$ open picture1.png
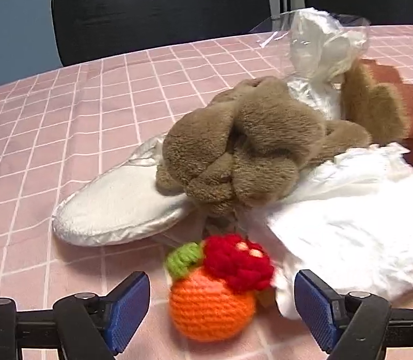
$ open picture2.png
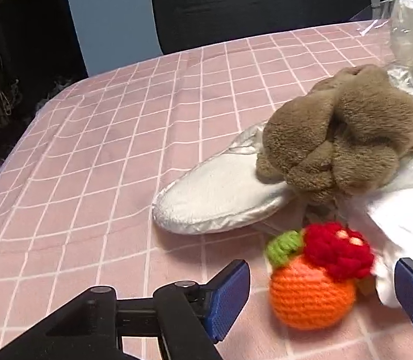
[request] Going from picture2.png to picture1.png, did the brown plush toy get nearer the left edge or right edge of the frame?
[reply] Left edge
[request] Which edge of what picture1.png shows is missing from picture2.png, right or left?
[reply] Right
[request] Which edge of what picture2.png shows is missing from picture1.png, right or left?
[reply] Left
